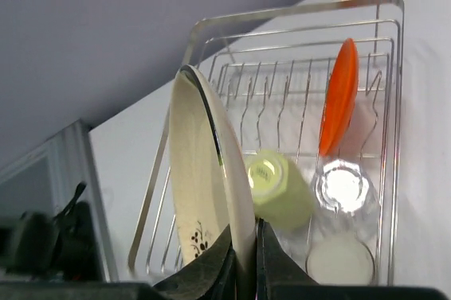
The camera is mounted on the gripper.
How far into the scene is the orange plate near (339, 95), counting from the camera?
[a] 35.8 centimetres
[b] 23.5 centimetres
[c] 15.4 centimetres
a
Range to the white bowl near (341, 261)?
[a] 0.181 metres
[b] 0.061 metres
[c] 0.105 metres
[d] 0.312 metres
d
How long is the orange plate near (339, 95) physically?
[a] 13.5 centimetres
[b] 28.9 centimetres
a
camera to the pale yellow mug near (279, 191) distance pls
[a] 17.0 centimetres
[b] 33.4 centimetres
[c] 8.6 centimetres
b
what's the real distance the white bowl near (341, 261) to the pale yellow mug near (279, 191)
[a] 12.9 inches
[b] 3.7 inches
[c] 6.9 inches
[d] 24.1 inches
b
